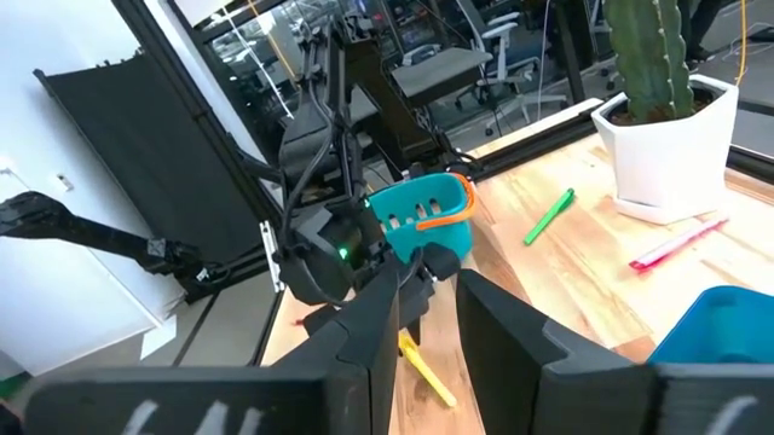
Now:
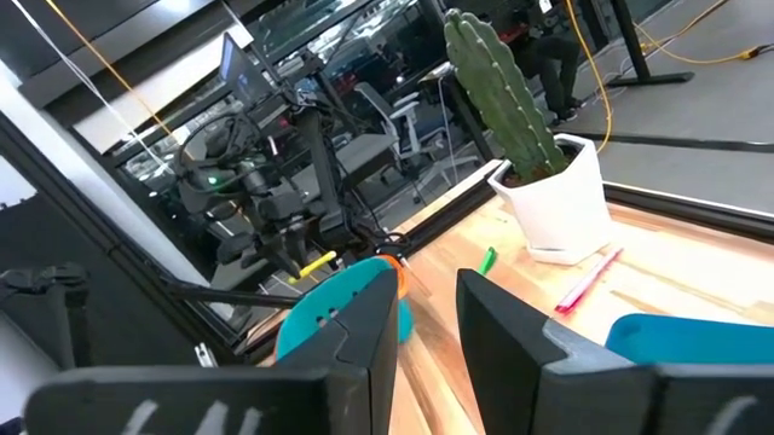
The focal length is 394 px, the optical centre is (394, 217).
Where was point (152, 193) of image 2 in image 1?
[233, 78]
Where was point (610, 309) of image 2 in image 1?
[695, 278]
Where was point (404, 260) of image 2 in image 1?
[473, 184]
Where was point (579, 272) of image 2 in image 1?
[668, 233]
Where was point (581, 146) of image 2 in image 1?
[720, 92]
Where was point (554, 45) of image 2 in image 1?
out of view
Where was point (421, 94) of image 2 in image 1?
[521, 17]
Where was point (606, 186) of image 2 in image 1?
[728, 148]
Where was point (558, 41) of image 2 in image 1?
out of view
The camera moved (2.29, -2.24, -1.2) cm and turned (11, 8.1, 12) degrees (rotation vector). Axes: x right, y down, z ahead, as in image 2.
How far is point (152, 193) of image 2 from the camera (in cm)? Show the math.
Same point in image 1: (233, 78)
Lens distortion: small
Corrected for the turn = (233, 78) rotated by (-11, -8.1, -12) degrees = (153, 194)
Parallax in x = 153 - 152 = 1 px, too small to triangulate
Estimated depth ≈ 343.1 cm
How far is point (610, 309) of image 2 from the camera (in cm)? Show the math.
Same point in image 1: (695, 278)
Lens distortion: small
Corrected for the turn = (695, 278) rotated by (-11, -8.1, -12) degrees = (636, 293)
Parallax in x = 636 - 610 = 26 px
Pixels from centre = 636 - 394 = 242 px
Depth = (focal length × move right - pixels from centre × move ahead) / parallax = (394 × 2.29 - 242 × (-1.2)) / 26 = (902.26 - (-290.4)) / 26 = 1192.66 / 26 = 45.9 cm
